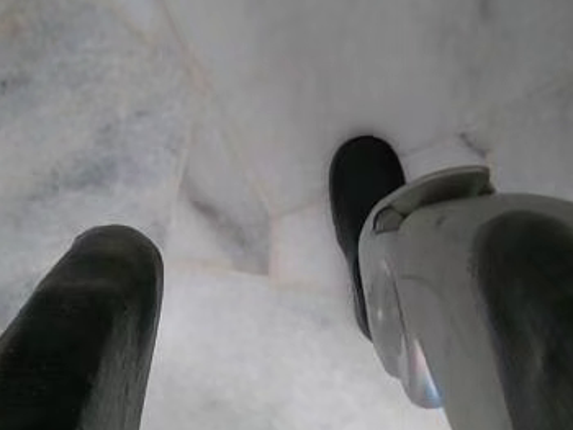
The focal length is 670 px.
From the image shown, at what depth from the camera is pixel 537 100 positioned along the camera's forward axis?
603mm

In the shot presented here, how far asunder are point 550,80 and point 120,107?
38.8cm

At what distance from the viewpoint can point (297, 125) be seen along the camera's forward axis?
0.612 meters

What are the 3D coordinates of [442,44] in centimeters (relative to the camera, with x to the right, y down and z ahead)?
(13.8, -15.1, 60.0)

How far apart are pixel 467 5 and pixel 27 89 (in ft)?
1.329

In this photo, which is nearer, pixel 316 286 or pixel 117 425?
pixel 117 425

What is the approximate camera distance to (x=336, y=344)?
0.633 meters

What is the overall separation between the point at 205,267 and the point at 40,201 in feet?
0.552

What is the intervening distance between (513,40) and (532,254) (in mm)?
557

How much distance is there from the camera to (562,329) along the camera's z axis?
0.077 metres

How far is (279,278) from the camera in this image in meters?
0.629

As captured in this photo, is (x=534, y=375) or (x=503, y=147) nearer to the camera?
(x=534, y=375)

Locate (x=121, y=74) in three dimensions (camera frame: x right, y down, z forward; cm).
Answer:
(-15.0, -12.8, 61.1)

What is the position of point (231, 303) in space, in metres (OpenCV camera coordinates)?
(-0.052, 0.084, 0.633)

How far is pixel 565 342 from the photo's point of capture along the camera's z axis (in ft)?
0.247

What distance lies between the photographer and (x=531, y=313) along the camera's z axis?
3.29 inches

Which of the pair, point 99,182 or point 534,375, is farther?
point 99,182

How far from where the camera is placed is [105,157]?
2.040 ft

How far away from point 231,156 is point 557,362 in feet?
1.812

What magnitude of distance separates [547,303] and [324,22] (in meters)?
0.550

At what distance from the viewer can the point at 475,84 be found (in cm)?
60.3
